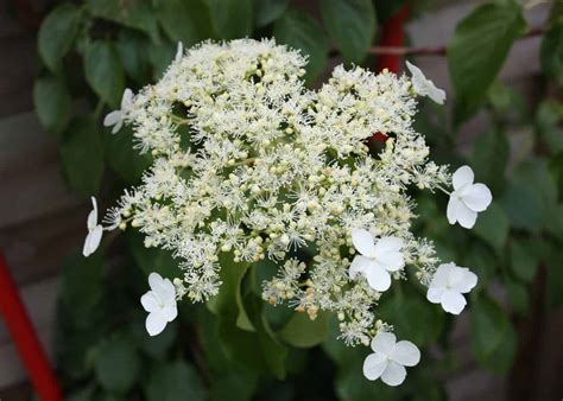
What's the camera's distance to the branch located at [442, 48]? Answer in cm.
About 79.3 centimeters.
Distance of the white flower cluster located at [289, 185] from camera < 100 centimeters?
Yes.
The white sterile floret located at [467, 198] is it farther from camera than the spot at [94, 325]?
No.
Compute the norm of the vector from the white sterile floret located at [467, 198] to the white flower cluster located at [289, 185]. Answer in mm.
About 87 millimeters.
